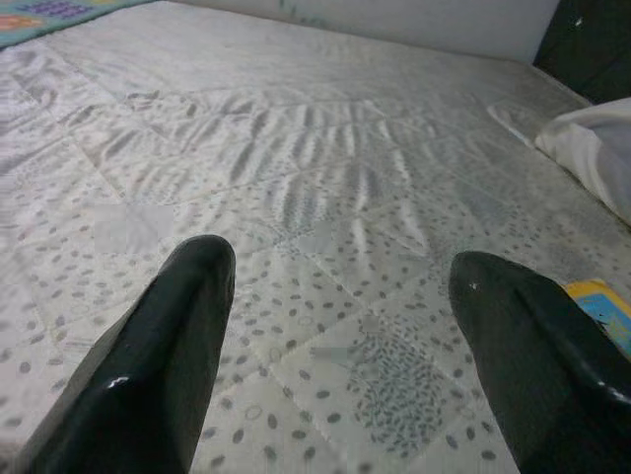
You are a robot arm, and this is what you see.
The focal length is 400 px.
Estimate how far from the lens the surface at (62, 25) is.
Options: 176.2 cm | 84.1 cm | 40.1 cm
84.1 cm
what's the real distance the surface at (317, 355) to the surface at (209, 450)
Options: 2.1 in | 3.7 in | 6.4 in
3.7 in
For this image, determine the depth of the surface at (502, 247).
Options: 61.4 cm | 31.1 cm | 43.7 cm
43.7 cm
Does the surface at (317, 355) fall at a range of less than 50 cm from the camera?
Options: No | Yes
Yes
